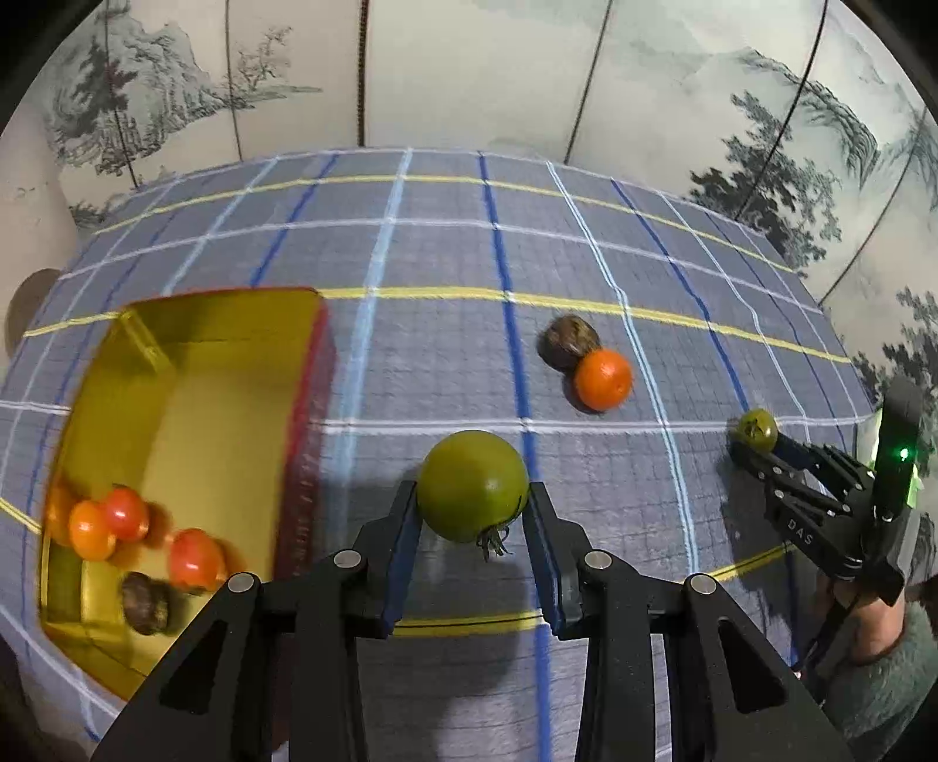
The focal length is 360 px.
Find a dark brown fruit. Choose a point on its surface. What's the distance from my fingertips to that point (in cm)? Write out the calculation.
Where the fingertips would meet: at (469, 489), depth ≈ 13.1 cm
Dark brown fruit: at (568, 340), depth ≈ 22.2 cm
Ahead = object depth - fingertip depth = 22.2 - 13.1 = 9.1 cm
Right of the fingertips ≈ 6.3 cm
Down from the fingertips ≈ -7.0 cm
Distance = √(ahead² + right² + down²) = √(9.1² + 6.3² + (-7.0)²) = 13.1 cm
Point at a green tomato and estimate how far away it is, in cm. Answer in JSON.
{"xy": [473, 477], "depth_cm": 10.0}
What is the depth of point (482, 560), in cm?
16.5
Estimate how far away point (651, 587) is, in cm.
6.6
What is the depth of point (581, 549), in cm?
8.0
